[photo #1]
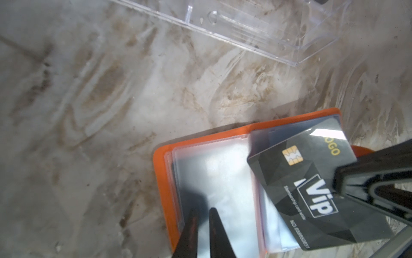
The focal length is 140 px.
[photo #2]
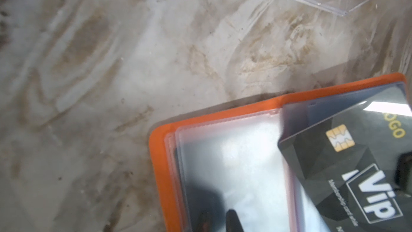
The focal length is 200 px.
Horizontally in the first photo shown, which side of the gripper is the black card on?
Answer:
Right.
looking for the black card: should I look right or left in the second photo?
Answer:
Right.
